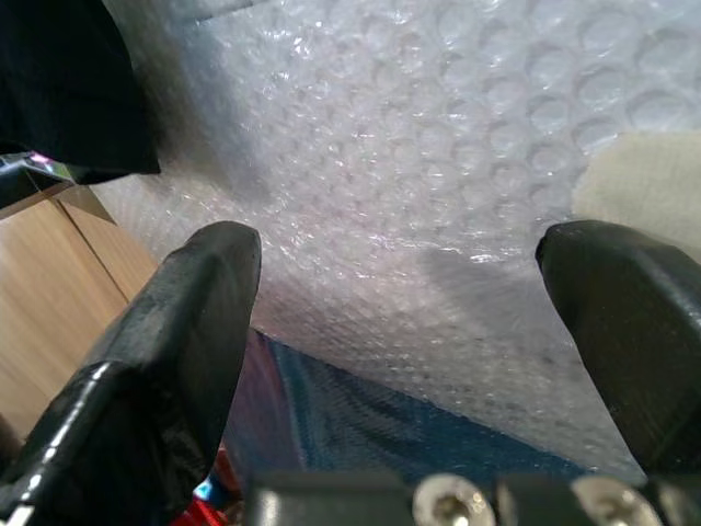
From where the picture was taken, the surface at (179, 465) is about 63 millimetres away.
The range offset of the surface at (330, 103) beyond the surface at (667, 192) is 38 millimetres.
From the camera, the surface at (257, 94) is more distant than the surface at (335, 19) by 36 millimetres.
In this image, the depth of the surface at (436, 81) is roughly 96 millimetres.
